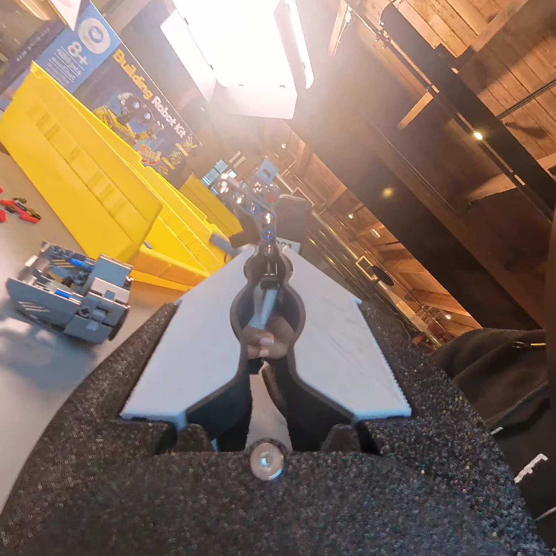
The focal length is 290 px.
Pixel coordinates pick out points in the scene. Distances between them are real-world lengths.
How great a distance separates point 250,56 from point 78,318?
26.73 inches

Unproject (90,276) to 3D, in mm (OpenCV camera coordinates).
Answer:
(-146, -1, 224)

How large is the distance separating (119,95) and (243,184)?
59.5cm

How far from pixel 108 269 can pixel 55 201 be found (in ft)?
0.580

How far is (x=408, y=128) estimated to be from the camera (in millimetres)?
3571

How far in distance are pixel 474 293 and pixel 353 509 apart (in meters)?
4.969

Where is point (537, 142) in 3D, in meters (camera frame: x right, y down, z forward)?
(2.444, -1.276, 2.771)

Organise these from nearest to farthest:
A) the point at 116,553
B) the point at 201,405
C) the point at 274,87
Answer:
1. the point at 116,553
2. the point at 201,405
3. the point at 274,87

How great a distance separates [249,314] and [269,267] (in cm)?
3.0

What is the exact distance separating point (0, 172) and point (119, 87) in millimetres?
337

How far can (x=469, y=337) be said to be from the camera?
402 mm

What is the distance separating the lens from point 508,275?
12.439 ft

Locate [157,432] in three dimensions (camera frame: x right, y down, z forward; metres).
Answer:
(-0.025, 0.032, 0.060)

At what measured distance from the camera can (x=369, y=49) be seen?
3.260 meters

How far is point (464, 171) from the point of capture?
11.579 ft

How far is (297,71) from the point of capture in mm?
569

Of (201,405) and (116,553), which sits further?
(201,405)

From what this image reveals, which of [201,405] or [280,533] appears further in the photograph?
[201,405]

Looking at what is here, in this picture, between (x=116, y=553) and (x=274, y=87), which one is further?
(x=274, y=87)

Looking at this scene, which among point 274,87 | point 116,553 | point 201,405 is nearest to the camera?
point 116,553

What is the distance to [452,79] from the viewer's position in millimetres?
2569

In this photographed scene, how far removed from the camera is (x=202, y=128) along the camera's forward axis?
73.3 cm

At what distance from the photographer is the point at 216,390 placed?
6.8 cm
